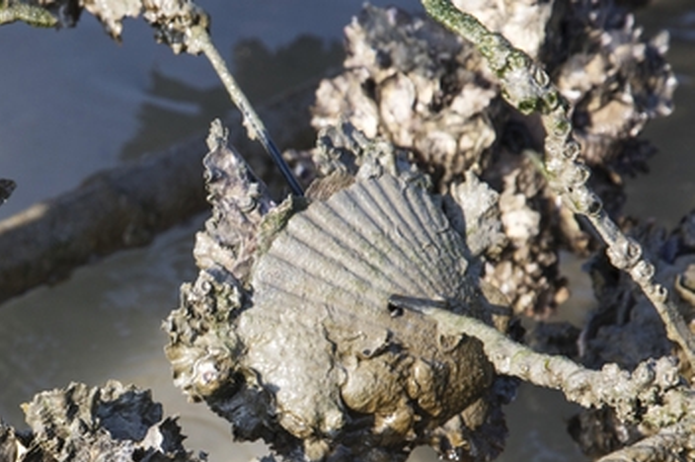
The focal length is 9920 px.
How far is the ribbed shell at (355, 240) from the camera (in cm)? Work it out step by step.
Endpoints: (253, 280), (469, 260)
Physical size ≈ 5.4 cm
Size in the image = √((469 - 253)² + (280 - 260)²) = 217 px
Depth = focal length × physical size / size in the image = 9920 × 5.4 / 217 = 246.9 cm
